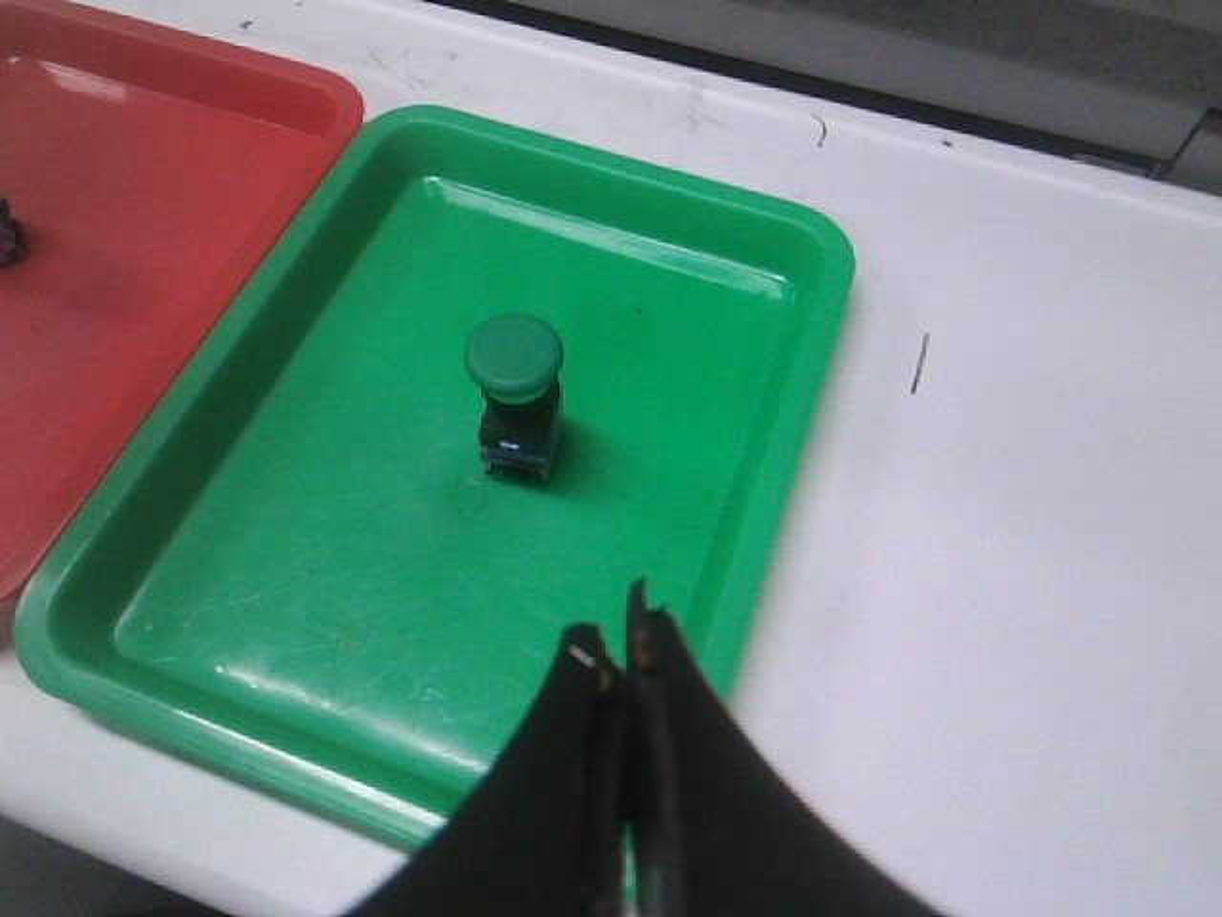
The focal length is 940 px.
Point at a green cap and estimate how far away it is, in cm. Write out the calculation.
Location: (516, 352)
Edge pixels: (466, 358), (562, 358)
Apparent size = 562 - 466 = 96 px
True size ≈ 3.6 cm
Depth = focal length · true size / apparent size = 940 · 3.6 / 96 = 35.2 cm
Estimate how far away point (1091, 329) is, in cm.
46.2
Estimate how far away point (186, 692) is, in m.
0.35
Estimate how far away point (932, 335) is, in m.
0.46
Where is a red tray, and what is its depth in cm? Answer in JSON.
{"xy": [163, 151], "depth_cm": 50.7}
